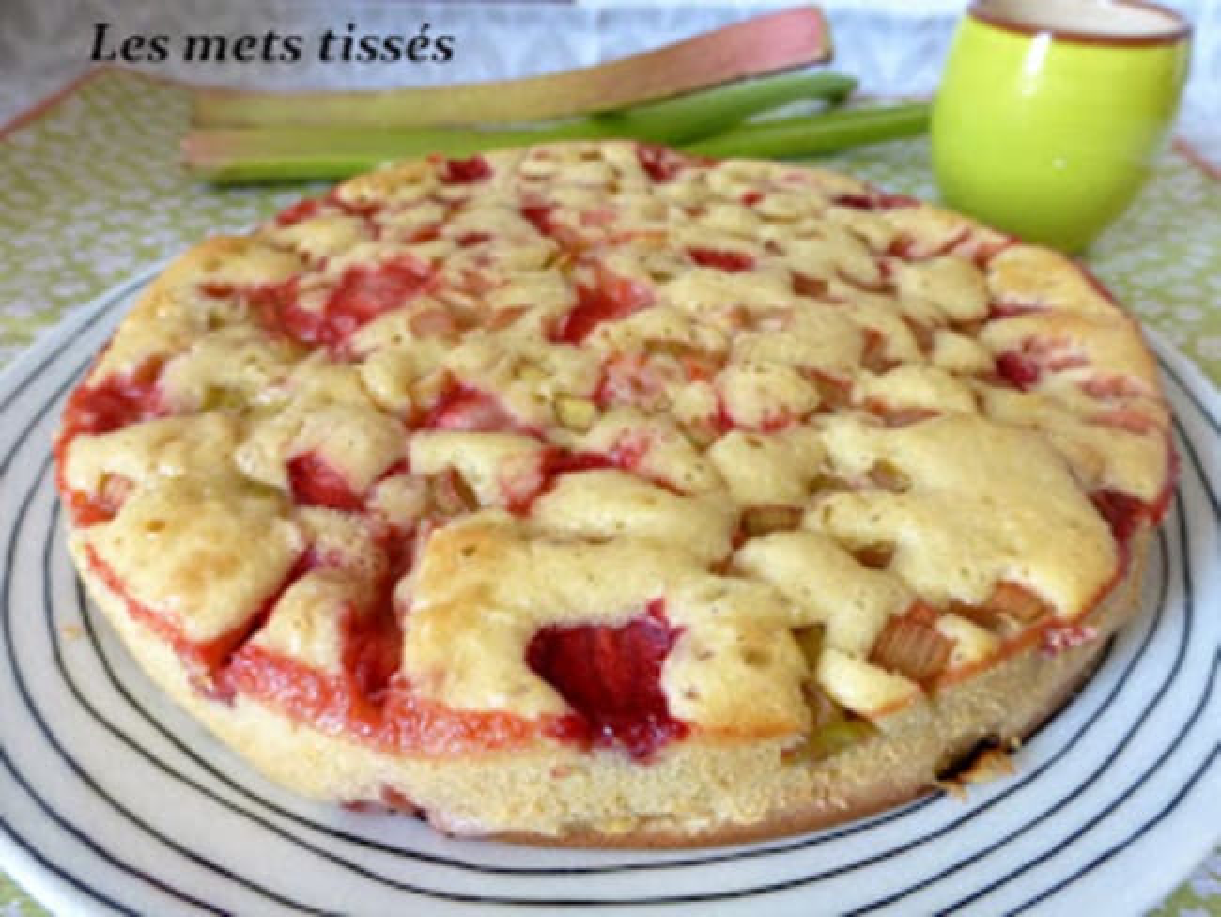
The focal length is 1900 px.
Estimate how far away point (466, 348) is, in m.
0.44
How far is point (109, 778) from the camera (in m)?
0.38
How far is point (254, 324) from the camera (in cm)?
45.8
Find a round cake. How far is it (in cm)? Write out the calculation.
Pixel: (620, 495)
Edge pixels: (64, 495), (1169, 495)
Span in pixels = 1169 - 64 = 1105 px
Actual span ≈ 23.5 cm
Distance = focal length * actual span / span in pixels = 1900 * 23.5 / 1105 = 40.4 cm
